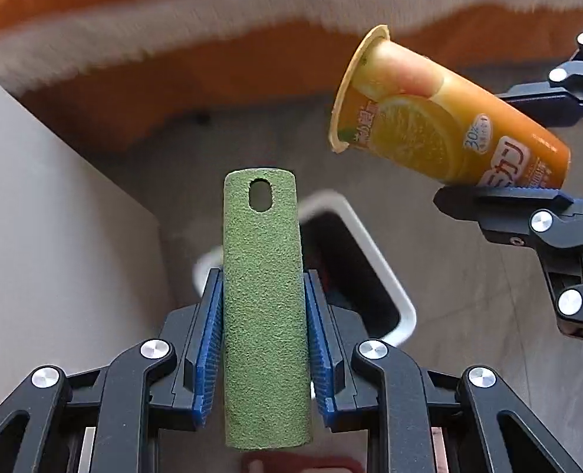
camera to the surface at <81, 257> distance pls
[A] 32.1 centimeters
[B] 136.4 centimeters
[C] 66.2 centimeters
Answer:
[A] 32.1 centimeters
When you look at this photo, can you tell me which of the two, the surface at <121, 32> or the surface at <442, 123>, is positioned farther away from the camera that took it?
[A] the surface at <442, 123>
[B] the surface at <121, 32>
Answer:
[B] the surface at <121, 32>
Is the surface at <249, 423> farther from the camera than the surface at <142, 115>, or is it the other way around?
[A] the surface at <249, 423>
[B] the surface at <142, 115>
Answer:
[B] the surface at <142, 115>
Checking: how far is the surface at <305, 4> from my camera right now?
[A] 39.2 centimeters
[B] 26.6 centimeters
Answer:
[A] 39.2 centimeters
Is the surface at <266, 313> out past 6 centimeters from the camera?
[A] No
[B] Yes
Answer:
[B] Yes
